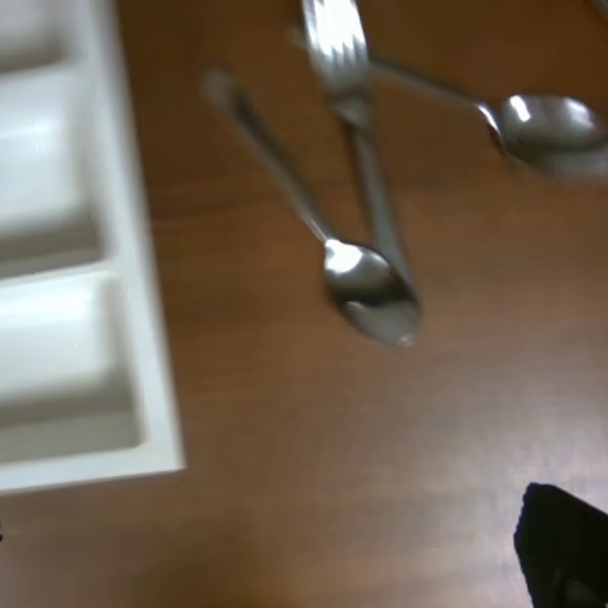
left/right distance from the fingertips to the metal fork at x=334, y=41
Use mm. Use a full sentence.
The lateral shift required before the jaws line up with the metal fork at x=334, y=41 is 49 millimetres right.
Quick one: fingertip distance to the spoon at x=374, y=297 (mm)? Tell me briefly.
The spoon at x=374, y=297 lies roughly 260 millimetres from the fingertips.
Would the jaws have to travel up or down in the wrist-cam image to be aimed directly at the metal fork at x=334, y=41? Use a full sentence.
Going by the hand-eye camera, the hand must shift toward the metal fork at x=334, y=41 up.
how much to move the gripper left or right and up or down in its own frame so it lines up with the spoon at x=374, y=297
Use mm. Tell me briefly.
The gripper should go 75 millimetres right and 65 millimetres down.
